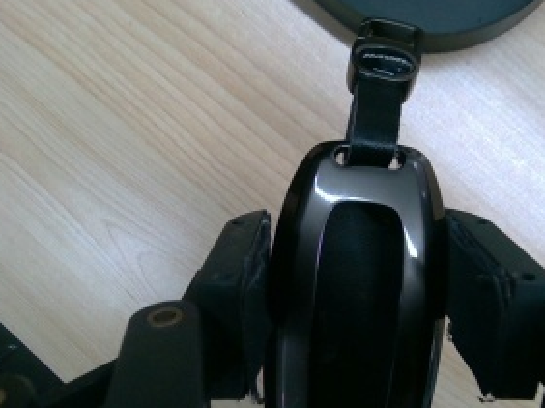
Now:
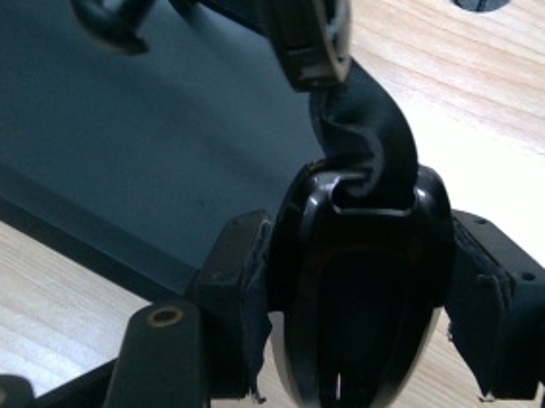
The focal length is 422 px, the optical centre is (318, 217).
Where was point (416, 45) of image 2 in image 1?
out of view
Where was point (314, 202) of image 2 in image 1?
moved
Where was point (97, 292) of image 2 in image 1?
[268, 11]
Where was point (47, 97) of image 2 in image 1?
out of view
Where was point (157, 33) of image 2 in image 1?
out of view
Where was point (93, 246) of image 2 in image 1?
out of view
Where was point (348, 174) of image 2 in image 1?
moved
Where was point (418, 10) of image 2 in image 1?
out of view
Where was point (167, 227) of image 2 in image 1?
out of view
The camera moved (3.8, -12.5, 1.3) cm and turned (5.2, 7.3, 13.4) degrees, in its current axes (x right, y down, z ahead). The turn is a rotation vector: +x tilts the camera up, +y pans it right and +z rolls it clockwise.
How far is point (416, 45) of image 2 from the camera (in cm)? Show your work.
In image 1: out of view, so can't triangulate
Depth by eye ≈ 23.2 cm
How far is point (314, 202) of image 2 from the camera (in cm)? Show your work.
In image 1: it moved, so can't triangulate
Depth by eye ≈ 8.6 cm
